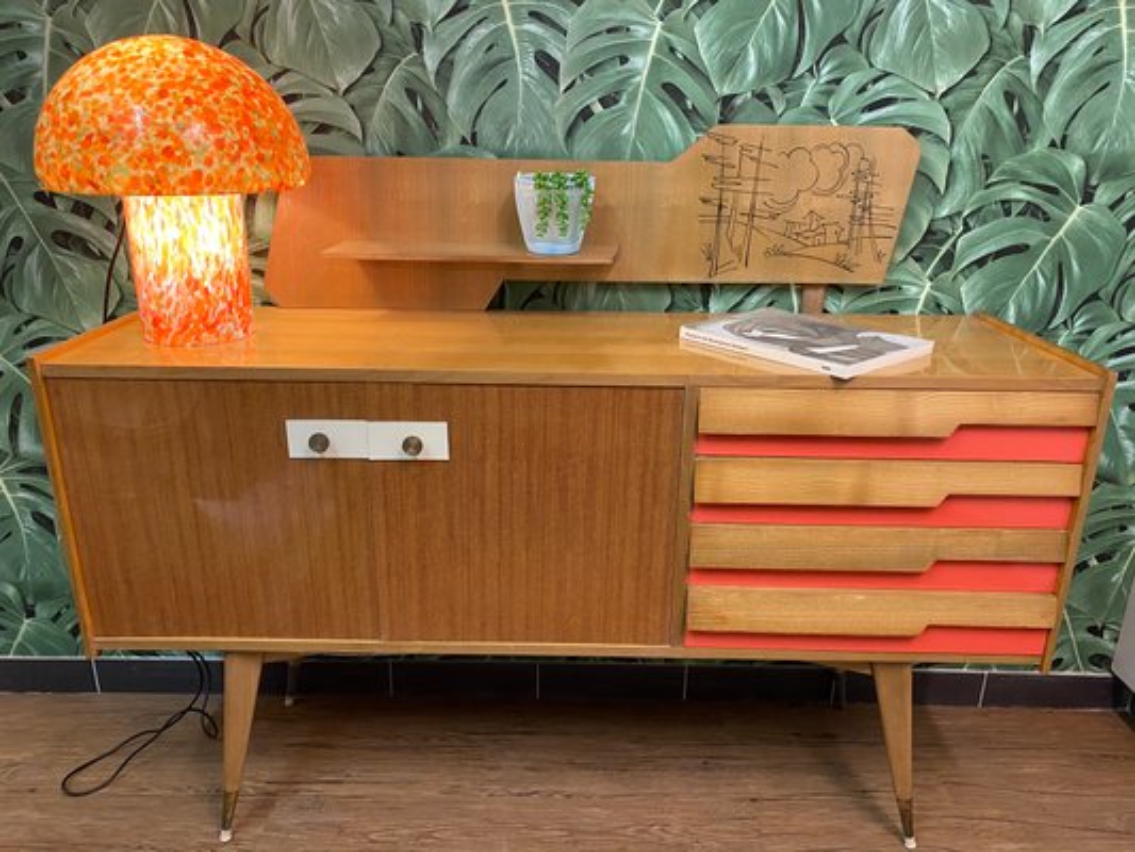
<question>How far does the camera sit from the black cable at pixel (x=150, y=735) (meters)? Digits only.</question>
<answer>2.31</answer>
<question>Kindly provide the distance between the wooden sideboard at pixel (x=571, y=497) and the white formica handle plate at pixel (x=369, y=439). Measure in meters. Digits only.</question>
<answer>0.30</answer>
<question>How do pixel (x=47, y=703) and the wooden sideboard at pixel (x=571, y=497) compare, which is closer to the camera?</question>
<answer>wooden sideboard at pixel (x=571, y=497)</answer>
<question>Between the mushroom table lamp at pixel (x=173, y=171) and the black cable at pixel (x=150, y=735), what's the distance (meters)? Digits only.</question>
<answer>1.09</answer>
